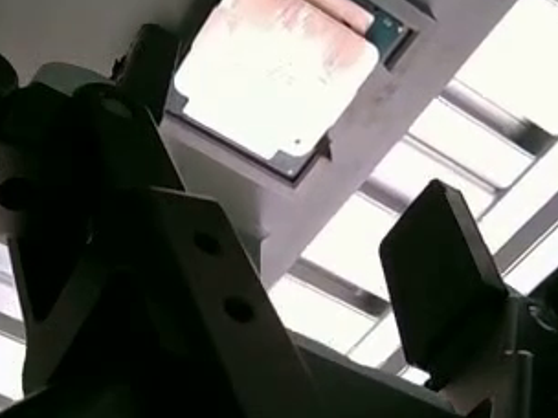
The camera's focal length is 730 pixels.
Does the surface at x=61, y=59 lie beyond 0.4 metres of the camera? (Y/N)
N
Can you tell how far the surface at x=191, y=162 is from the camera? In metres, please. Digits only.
0.219
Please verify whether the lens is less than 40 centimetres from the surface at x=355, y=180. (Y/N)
Y
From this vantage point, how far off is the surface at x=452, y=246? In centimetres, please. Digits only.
14.0
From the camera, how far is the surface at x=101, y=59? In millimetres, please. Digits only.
199
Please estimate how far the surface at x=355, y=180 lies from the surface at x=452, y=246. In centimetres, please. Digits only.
8.6
